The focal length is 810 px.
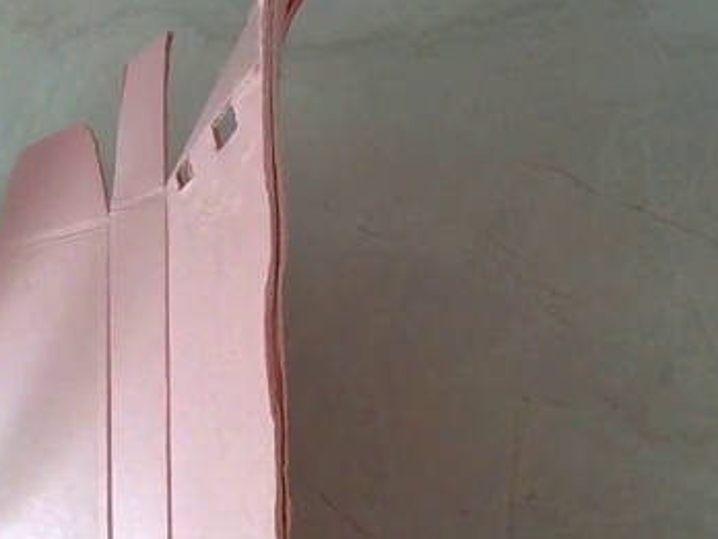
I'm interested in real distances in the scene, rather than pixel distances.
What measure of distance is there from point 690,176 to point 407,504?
11.9 cm

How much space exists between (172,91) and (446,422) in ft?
0.664

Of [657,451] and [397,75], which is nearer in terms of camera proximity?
[657,451]

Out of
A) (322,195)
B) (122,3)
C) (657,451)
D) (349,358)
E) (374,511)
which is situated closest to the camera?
(657,451)

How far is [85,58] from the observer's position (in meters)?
0.403

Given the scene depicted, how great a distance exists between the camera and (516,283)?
0.801 ft

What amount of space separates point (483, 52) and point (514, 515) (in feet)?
0.494

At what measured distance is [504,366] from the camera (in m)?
0.236

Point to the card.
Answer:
(112, 393)

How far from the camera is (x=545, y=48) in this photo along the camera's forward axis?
27.0 cm

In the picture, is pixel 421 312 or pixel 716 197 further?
pixel 421 312

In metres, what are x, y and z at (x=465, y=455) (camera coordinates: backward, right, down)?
(-0.232, 0.030, 0.053)

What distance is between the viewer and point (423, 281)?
0.260m

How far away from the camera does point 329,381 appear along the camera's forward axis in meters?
0.263

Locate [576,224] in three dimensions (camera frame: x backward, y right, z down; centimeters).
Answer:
(-24.2, 6.2, -1.2)

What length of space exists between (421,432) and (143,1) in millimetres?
266

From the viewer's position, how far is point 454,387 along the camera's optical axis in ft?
0.792

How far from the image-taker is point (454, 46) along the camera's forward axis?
0.288 meters
